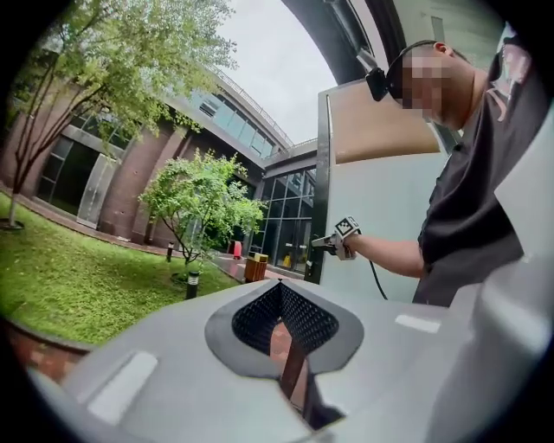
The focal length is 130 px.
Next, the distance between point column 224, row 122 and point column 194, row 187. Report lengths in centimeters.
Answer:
763
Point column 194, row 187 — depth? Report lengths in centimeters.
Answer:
209
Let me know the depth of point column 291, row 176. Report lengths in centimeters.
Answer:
716
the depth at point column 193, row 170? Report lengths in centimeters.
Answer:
232
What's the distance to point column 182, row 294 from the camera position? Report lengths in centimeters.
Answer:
165
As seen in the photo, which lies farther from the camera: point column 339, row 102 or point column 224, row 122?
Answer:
point column 224, row 122
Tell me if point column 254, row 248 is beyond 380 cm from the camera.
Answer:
Yes.
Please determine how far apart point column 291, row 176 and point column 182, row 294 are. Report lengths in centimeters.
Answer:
696
